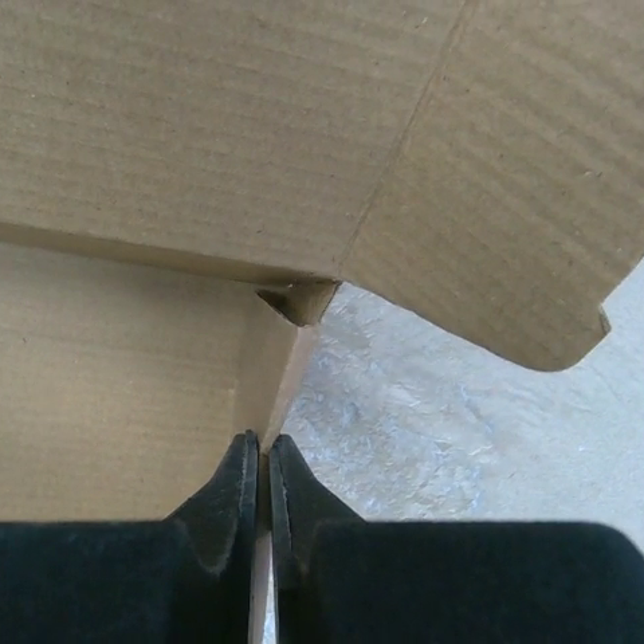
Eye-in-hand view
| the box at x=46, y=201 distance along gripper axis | 12 mm |
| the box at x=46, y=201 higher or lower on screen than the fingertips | higher |
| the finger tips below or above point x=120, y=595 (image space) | above |
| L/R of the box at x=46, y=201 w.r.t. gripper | left |
